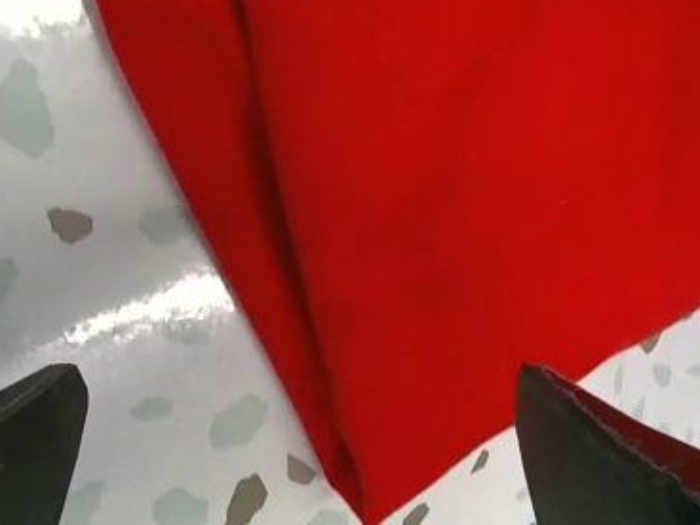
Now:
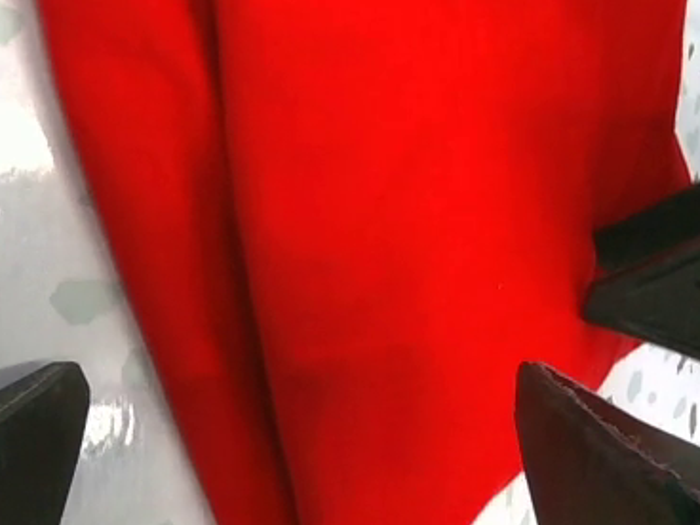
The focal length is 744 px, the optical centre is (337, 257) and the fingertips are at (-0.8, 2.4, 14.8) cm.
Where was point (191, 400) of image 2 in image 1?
[256, 302]
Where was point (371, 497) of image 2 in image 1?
[412, 389]
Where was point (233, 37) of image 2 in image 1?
[256, 3]
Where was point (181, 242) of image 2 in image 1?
[234, 178]
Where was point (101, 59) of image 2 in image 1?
[147, 36]
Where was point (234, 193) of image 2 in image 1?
[272, 137]
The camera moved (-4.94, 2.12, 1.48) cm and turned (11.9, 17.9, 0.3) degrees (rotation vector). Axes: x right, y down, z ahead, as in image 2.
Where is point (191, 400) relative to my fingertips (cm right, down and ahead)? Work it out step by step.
In image 1: (256, 302)
Lens distortion: small
Corrected for the turn = (256, 302) rotated by (-11.9, -17.9, -0.3) degrees = (-4, 476)
Parallax in x = -4 - 191 = -195 px
Pixels from centre = -4 - 337 = -341 px
Depth = (focal length * move right - pixels from centre * move ahead) / parallax = (744 * (-4.94) - (-341) * 1.48) / (-195) = (-3675.36 - (-504.68)) / (-195) = -3170.68 / (-195) = 16.3 cm
Right of the camera = (x - centre x) * depth / focal length = (191 - 337) * 16.3 / 744 = -3.2 cm
Down from the camera = (y - centre y) * depth / focal length = (400 - 257) * 16.3 / 744 = 3.1 cm
From the fingertips = (right, down, depth) - fingertips = (-3.2, 3.1, 16.3) - (-0.8, 2.4, 14.8) = (-2.4, 0.7, 1.5) cm
Between the fingers? maybe
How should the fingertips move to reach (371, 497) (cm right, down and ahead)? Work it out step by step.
In image 1: (412, 389)
Lens distortion: small
Corrected for the turn = (412, 389) rotated by (-11.9, -17.9, -0.3) degrees = (175, 563)
Parallax in x = 175 - 371 = -196 px
Pixels from centre = 175 - 337 = -162 px
Depth = (focal length * move right - pixels from centre * move ahead) / parallax = (744 * (-4.94) - (-162) * 1.48) / (-196) = (-3675.36 - (-239.76)) / (-196) = -3435.6 / (-196) = 17.5 cm
Right of the camera = (x - centre x) * depth / focal length = (371 - 337) * 17.5 / 744 = 0.8 cm
Down from the camera = (y - centre y) * depth / focal length = (497 - 257) * 17.5 / 744 = 5.6 cm
From the fingertips = (right, down, depth) - fingertips = (0.8, 5.6, 17.5) - (-0.8, 2.4, 14.8) = (1.6, 3.2, 2.7) cm
Between the fingers? no
